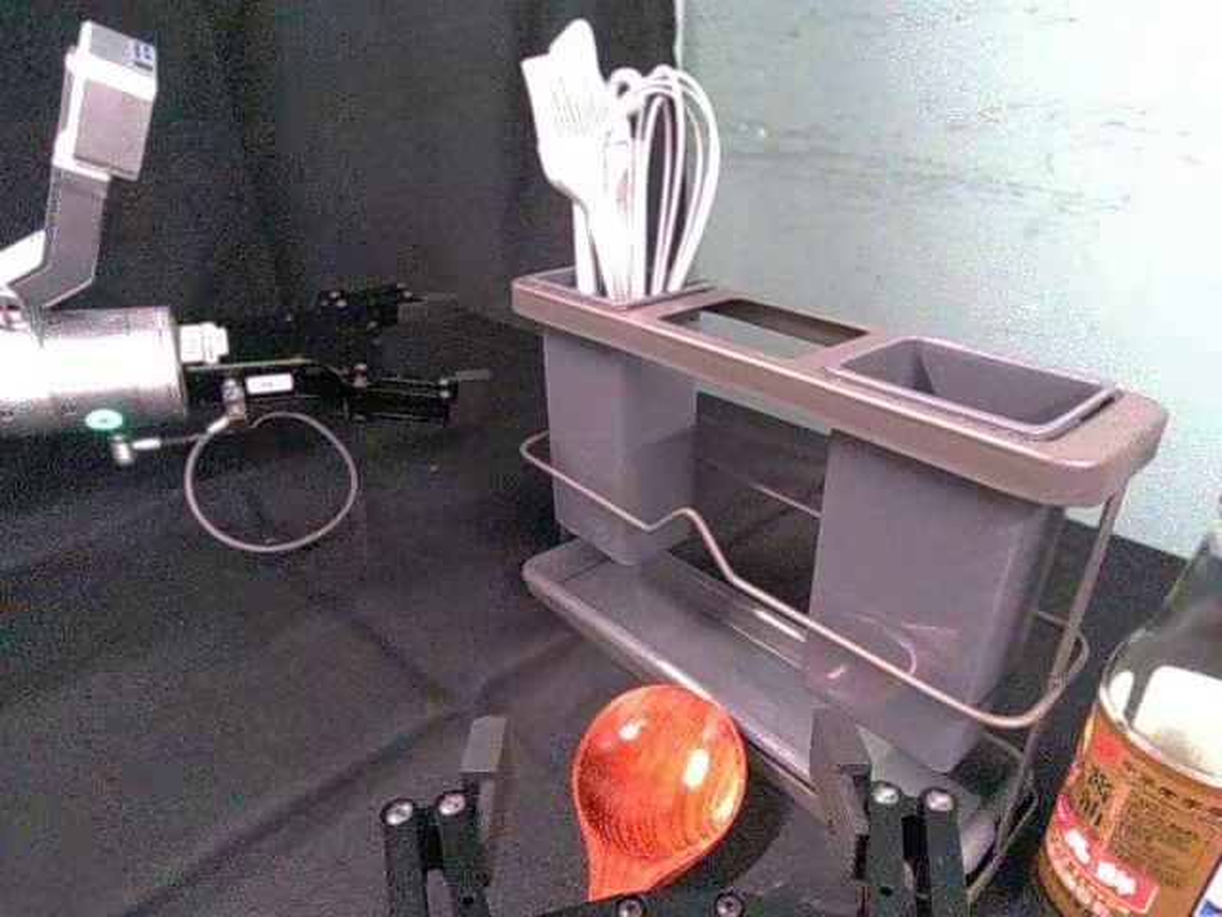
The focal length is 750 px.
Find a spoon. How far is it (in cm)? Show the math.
Location: (659, 768)
Endpoints: (646, 686), (675, 877)
Apparent size = sqrt((675 - 646)^2 + (877 - 686)^2) = 193 px
Actual size: about 7.0 cm
Distance from the camera = focal length * actual size / apparent size = 750 * 7.0 / 193 = 27.2 cm
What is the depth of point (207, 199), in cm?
70.8
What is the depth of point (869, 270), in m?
0.792
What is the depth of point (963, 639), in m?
0.215
